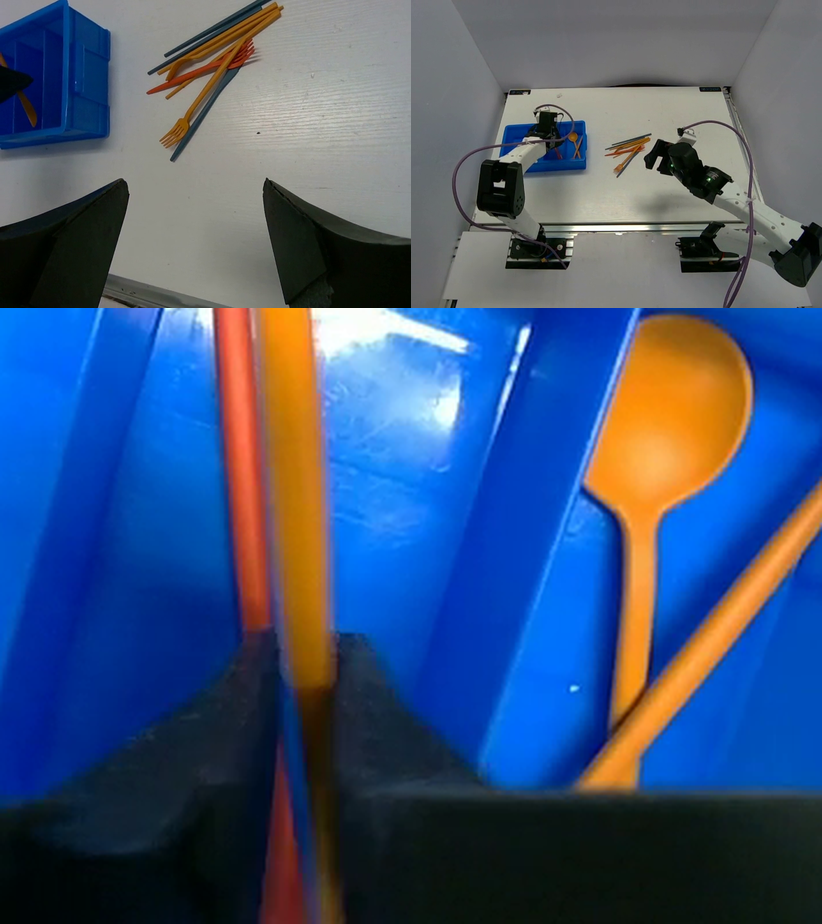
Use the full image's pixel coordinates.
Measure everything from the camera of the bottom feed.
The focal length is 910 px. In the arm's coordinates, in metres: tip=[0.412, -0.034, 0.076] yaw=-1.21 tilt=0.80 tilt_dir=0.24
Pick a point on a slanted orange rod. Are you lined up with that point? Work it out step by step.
Slanted orange rod: at (763, 574)
Spot straight below the gripper: (307, 651)
Error right in the picture ~ 0.106 m
Error up in the picture ~ 0.006 m
Picture right, in the arm's axes = (cos(yaw), sin(yaw)) = (cos(-1.21), sin(-1.21)) = (0.353, -0.936)
Picture up, in the arm's axes = (-sin(yaw), cos(yaw)) = (0.936, 0.353)
Move = error right * picture right + error up * picture up = 0.106 * (0.353, -0.936) + 0.006 * (0.936, 0.353) = (0.043, -0.097) m
New position = tip + move = (0.412, -0.034) + (0.043, -0.097) = (0.455, -0.131) m
Length of the move = sqrt(0.043**2 + (-0.097)**2) = 0.106 m
Lined up (within 0.02 m)? 0.106 >= 0.02, so no
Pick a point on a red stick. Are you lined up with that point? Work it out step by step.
Red stick: at (225, 381)
Spot straight below the gripper: (307, 651)
Error right in the picture ~ -0.014 m
Error up in the picture ~ 0.049 m
Picture right, in the arm's axes = (cos(yaw), sin(yaw)) = (cos(-1.21), sin(-1.21)) = (0.353, -0.936)
Picture up, in the arm's axes = (-sin(yaw), cos(yaw)) = (0.936, 0.353)
Move = error right * picture right + error up * picture up = -0.014 * (0.353, -0.936) + 0.049 * (0.936, 0.353) = (0.041, 0.030) m
New position = tip + move = (0.412, -0.034) + (0.041, 0.030) = (0.453, -0.004) m
Length of the move = sqrt(0.041**2 + 0.030**2) = 0.051 m
Lined up (within 0.02 m)? 0.051 >= 0.02, so no
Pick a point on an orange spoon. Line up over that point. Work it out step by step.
Orange spoon: at (663, 426)
Spot straight below the gripper: (307, 651)
Error right in the picture ~ 0.082 m
Error up in the picture ~ 0.039 m
Picture right, in the arm's axes = (cos(yaw), sin(yaw)) = (cos(-1.21), sin(-1.21)) = (0.353, -0.936)
Picture up, in the arm's axes = (-sin(yaw), cos(yaw)) = (0.936, 0.353)
Move = error right * picture right + error up * picture up = 0.082 * (0.353, -0.936) + 0.039 * (0.936, 0.353) = (0.065, -0.063) m
New position = tip + move = (0.412, -0.034) + (0.065, -0.063) = (0.477, -0.097) m
Length of the move = sqrt(0.065**2 + (-0.063)**2) = 0.091 m
Lined up already (within 0.02 m)? 0.091 >= 0.02, so no
